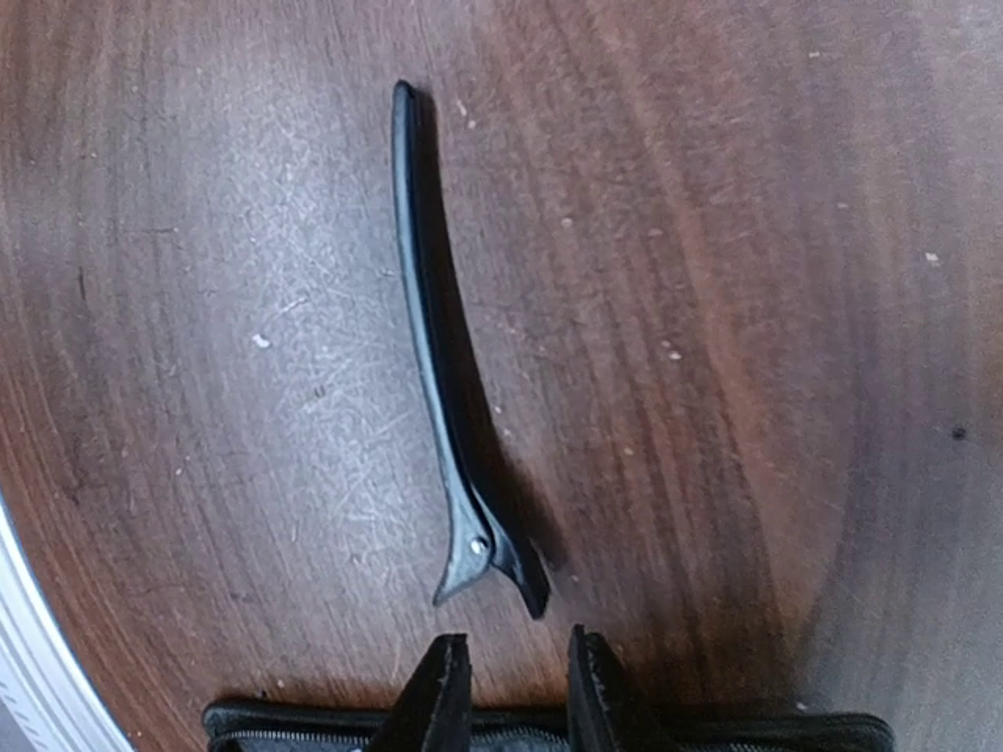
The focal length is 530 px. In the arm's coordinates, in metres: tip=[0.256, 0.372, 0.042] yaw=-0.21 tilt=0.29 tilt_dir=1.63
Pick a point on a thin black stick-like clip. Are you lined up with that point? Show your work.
Thin black stick-like clip: pixel (486, 539)
Where the gripper would land: (526, 590)
Gap right in the image: about -0.009 m
Gap up in the image: about 0.013 m
Image right, in the arm's axes = (cos(yaw), sin(yaw)) = (cos(-0.21), sin(-0.21)) = (0.978, -0.208)
Image up, in the arm's axes = (-sin(yaw), cos(yaw)) = (0.208, 0.978)
Move = gap right * image right + gap up * image up = -0.009 * (0.978, -0.208) + 0.013 * (0.208, 0.978) = (-0.006, 0.015) m
Goal = tip + move = (0.256, 0.372) + (-0.006, 0.015) = (0.250, 0.387) m
Distance to move = sqrt((-0.006)^2 + 0.015^2) = 0.016 m
Lined up (within 0.02 m)? 0.016 < 0.02, so yes
